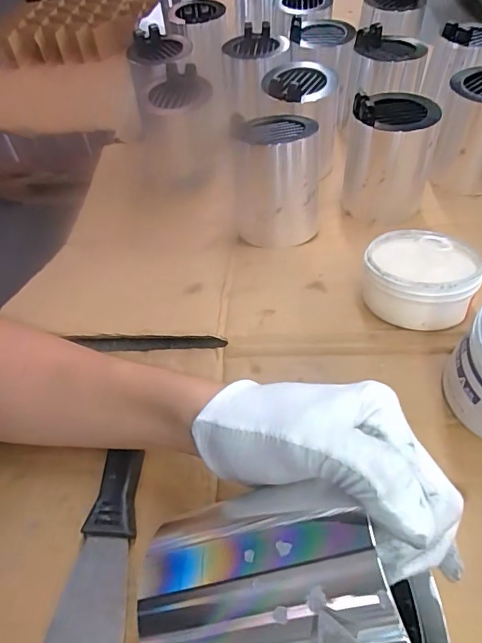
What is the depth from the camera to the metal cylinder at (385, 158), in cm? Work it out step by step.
Edge pixels: (399, 92), (379, 224)
Physical size parallel to the image plane ≈ 14.3 cm
Size in the image = √((399 - 379)² + (224 - 92)²) = 134 px
Focal length ≈ 460 px
Distance = focal length · physical size / size in the image = 460 · 14.3 / 134 = 49.1 cm
